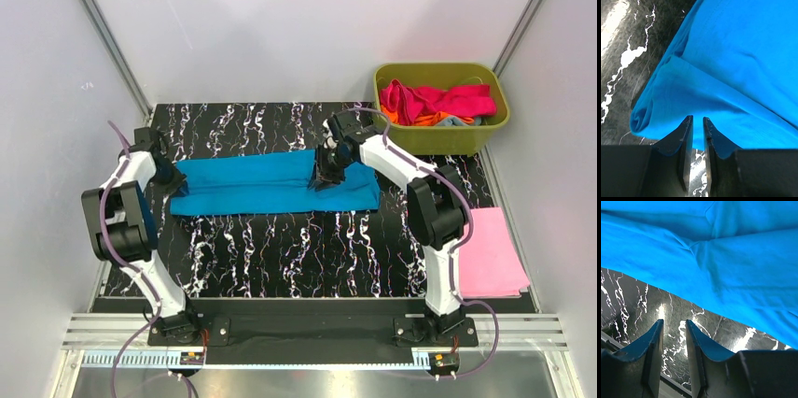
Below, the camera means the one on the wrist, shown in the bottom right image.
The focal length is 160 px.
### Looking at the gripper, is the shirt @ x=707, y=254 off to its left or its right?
Right.

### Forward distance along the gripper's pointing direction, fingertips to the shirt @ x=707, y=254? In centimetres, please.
6.7 centimetres.

